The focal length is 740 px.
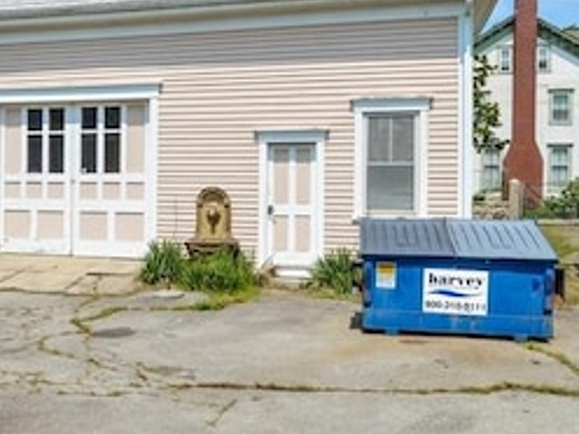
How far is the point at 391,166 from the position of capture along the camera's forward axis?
11055mm

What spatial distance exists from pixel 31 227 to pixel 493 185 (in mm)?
23156

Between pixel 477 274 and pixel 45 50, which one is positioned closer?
pixel 477 274

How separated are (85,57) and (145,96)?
1258 mm

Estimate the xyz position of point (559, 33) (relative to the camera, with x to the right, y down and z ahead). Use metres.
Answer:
(10.94, -7.75, 32.67)

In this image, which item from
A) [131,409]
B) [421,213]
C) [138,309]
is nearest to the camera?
[131,409]

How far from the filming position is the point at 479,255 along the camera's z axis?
762 cm

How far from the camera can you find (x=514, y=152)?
910 inches

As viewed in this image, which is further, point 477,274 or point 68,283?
point 68,283

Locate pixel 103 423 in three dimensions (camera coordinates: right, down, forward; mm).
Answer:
(-1279, 1393, 5149)

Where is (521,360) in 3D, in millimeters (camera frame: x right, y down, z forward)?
(1933, 1187, 7170)

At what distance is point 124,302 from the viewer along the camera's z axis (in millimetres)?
9463

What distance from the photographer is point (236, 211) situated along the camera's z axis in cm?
1139

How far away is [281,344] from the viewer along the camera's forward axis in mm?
7546

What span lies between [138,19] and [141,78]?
925 mm

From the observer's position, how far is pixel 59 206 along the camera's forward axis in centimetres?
1187

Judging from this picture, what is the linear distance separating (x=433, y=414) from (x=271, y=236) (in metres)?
5.94

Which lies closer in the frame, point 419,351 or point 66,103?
point 419,351

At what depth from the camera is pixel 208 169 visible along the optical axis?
37.5 feet

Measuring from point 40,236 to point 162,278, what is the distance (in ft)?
8.89

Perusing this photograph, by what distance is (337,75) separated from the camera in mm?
10975

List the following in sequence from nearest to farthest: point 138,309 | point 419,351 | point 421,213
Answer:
point 419,351, point 138,309, point 421,213

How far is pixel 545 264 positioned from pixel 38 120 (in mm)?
8007
